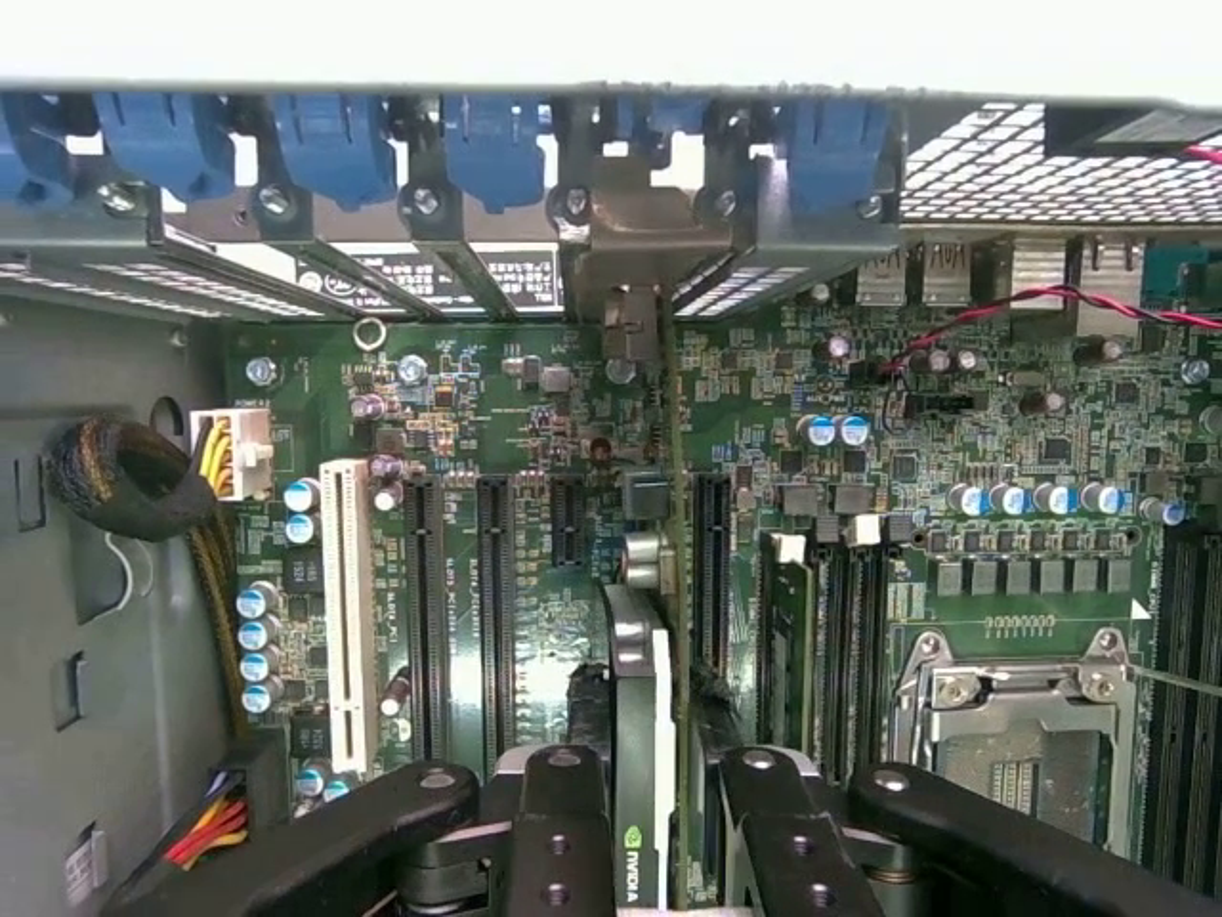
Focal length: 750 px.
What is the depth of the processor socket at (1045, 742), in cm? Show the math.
True size ~ 7.8 cm
Edges: (890, 742), (1133, 742)
Apparent size = 1133 - 890 = 243 px
Depth = focal length * true size / apparent size = 750 * 7.8 / 243 = 24.1 cm
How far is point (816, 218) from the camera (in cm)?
10.5
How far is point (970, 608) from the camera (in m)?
0.226
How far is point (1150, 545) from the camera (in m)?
0.227
